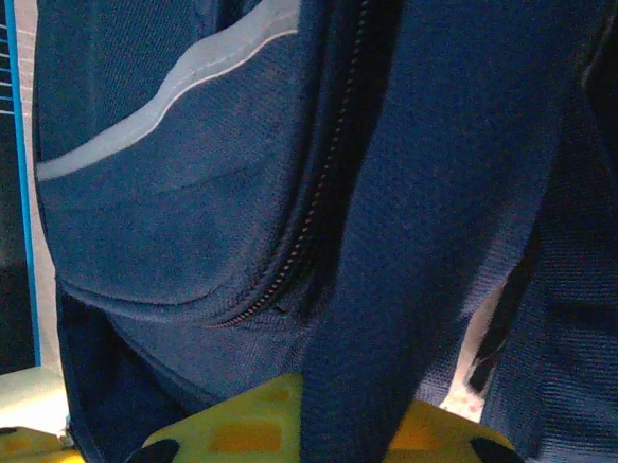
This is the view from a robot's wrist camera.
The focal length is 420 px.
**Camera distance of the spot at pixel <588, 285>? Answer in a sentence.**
The distance between the lens and the spot at pixel <588, 285> is 0.091 m.

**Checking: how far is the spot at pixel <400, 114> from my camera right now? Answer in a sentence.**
Along the camera's viewing axis, the spot at pixel <400, 114> is 0.056 m out.

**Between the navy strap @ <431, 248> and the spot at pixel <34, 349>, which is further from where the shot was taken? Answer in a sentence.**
Of the spot at pixel <34, 349> and the navy strap @ <431, 248>, the one sitting further away is the spot at pixel <34, 349>.

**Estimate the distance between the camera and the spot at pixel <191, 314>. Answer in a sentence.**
Judging by eye, the spot at pixel <191, 314> is 0.115 m from the camera.

